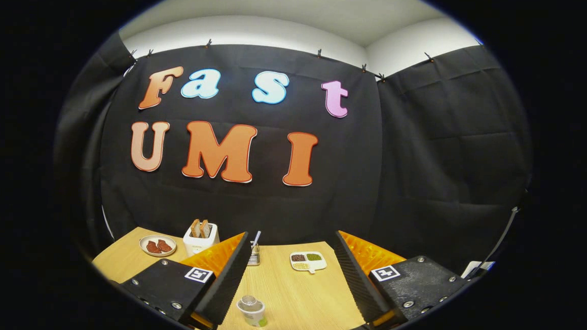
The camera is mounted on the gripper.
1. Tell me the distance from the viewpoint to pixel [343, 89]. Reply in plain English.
The camera is separated from pixel [343, 89] by 94cm.
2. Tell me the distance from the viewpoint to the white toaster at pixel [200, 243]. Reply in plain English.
The camera is separated from the white toaster at pixel [200, 243] by 45cm.
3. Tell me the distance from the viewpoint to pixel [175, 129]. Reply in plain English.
The camera is separated from pixel [175, 129] by 68cm.
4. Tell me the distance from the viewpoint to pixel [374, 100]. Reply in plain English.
The camera is separated from pixel [374, 100] by 102cm.
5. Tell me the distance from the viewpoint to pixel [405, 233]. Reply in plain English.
The camera is separated from pixel [405, 233] by 73cm.
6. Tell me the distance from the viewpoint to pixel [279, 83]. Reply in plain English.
The camera is separated from pixel [279, 83] by 83cm.
